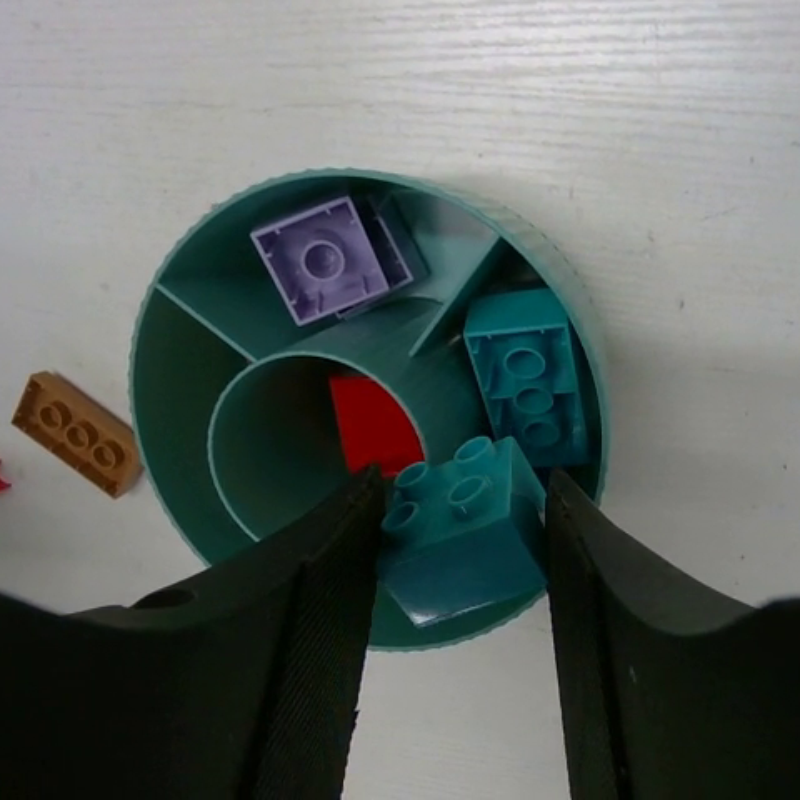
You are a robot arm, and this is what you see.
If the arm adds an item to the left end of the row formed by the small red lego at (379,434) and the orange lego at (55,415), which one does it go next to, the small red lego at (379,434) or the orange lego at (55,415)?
the orange lego
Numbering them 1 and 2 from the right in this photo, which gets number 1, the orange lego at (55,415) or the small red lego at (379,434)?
the small red lego
